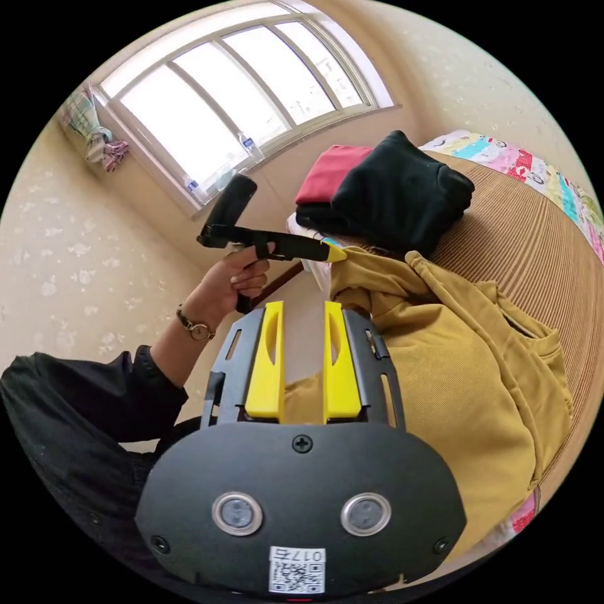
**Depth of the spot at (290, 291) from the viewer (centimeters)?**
143.2 centimeters

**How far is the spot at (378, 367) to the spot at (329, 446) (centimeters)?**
4.3 centimeters

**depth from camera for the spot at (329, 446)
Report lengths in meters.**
0.042 meters

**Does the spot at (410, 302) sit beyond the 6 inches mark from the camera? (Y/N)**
Y

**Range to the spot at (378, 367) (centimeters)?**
7.3 centimeters

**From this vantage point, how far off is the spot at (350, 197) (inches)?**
11.8 inches

